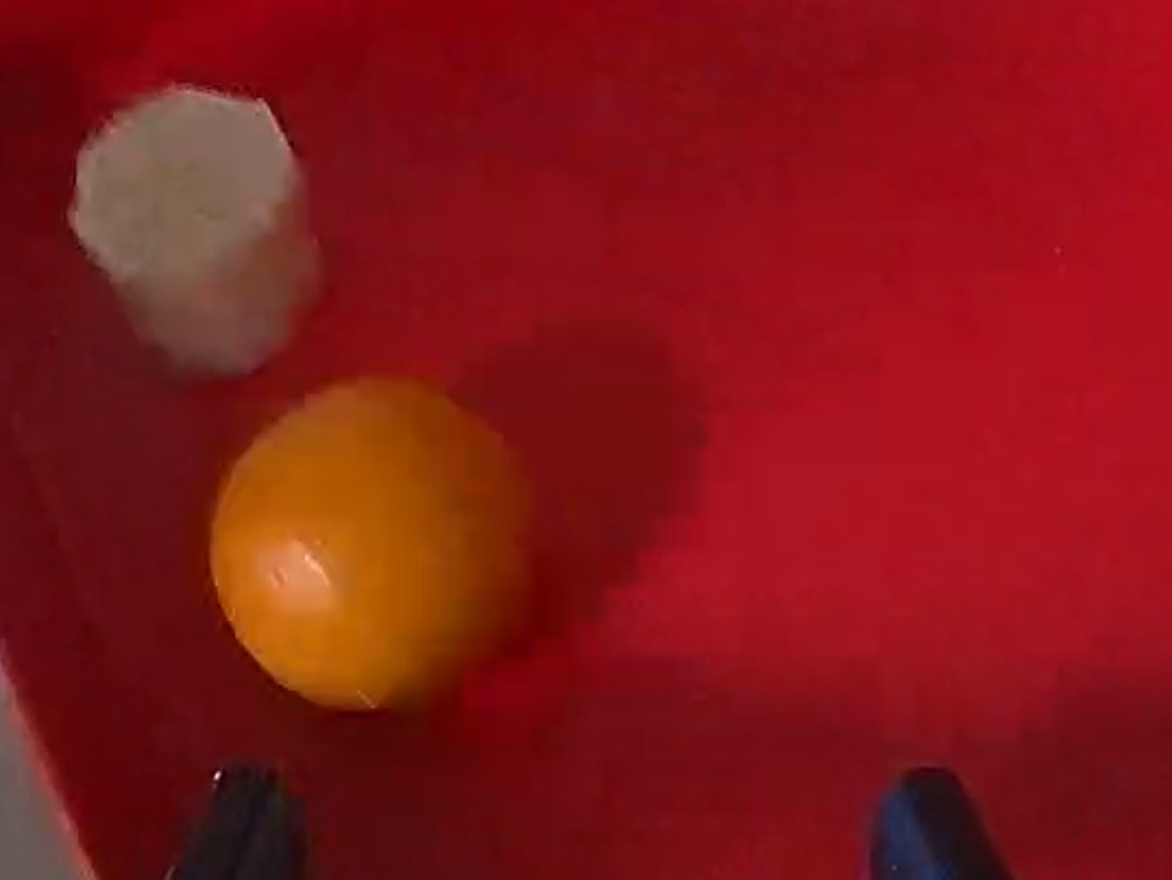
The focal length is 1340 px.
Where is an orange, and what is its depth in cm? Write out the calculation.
Location: (377, 515)
Endpoints: (368, 380), (368, 709)
Size in the image = 709 - 380 = 329 px
Real size: about 3.5 cm
Depth = focal length * real size / size in the image = 1340 * 3.5 / 329 = 14.3 cm
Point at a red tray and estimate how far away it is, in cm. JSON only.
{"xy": [1116, 279], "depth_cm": 16.7}
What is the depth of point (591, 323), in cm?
17.9
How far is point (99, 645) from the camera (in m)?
0.163
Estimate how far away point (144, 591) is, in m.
0.168
